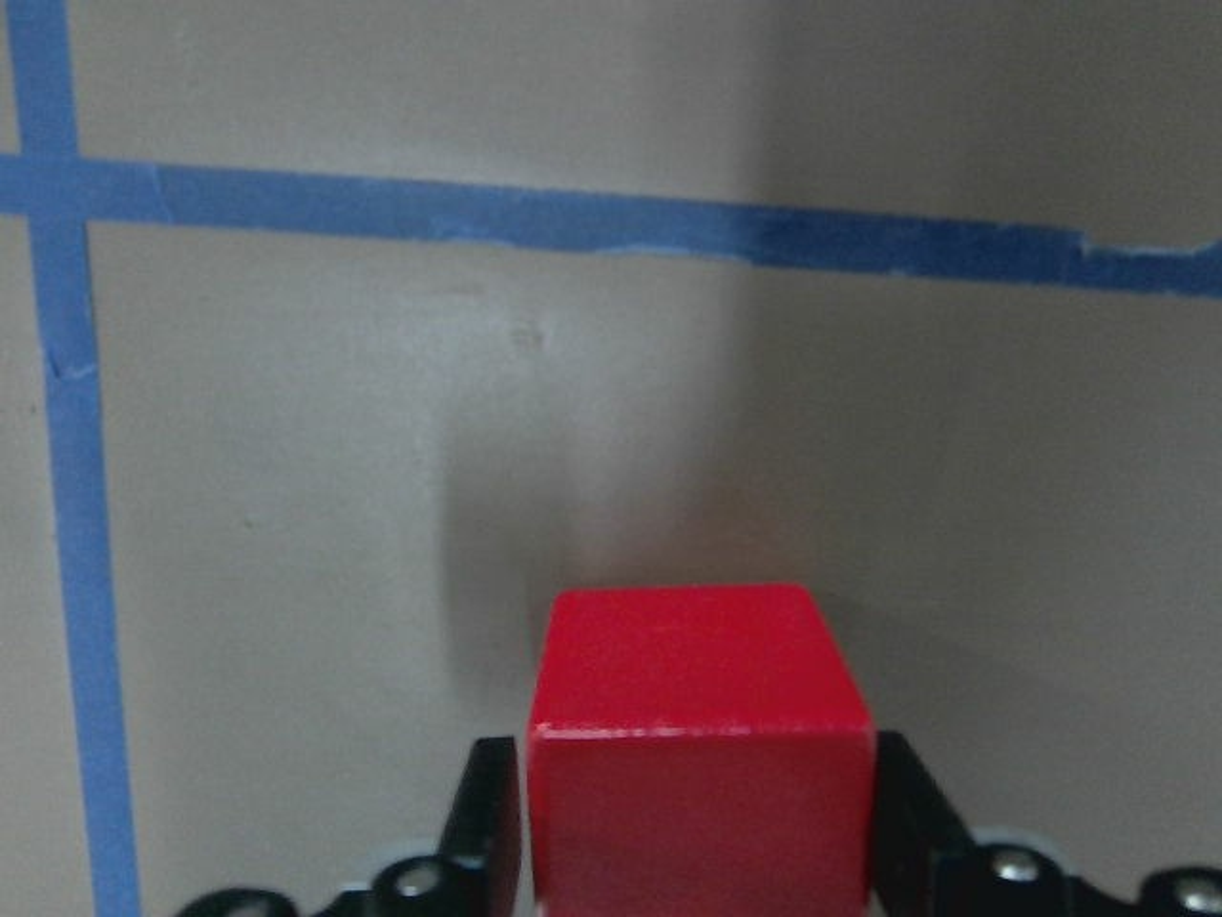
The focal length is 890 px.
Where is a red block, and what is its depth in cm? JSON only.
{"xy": [701, 753], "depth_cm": 12.2}
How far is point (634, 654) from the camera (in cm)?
14.2
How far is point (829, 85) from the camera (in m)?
0.146
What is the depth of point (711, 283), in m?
0.155
